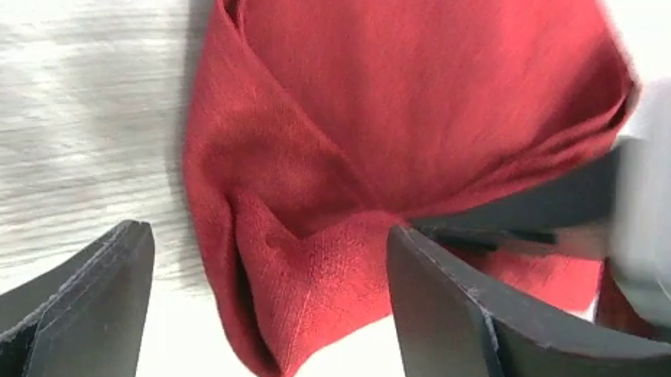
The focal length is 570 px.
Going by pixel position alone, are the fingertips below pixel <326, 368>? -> No.
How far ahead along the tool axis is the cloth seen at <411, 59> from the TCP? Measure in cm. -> Looks like 10.5 centimeters.
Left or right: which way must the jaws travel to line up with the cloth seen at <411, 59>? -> Right, as far as I can tell.
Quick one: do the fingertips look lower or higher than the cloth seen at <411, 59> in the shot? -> In the shot, the fingertips appear lower than the cloth seen at <411, 59>.
